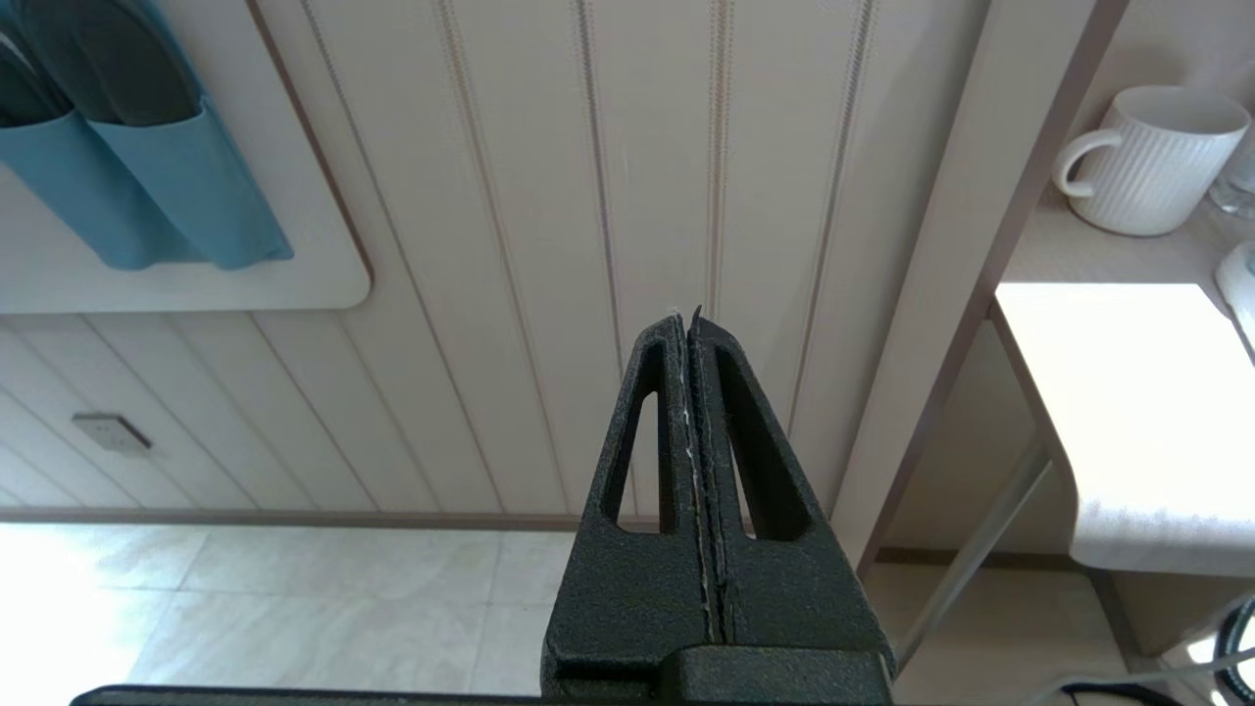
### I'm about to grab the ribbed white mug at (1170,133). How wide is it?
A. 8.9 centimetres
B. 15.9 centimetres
A

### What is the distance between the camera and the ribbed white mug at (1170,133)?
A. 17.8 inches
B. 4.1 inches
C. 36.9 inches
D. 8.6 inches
A

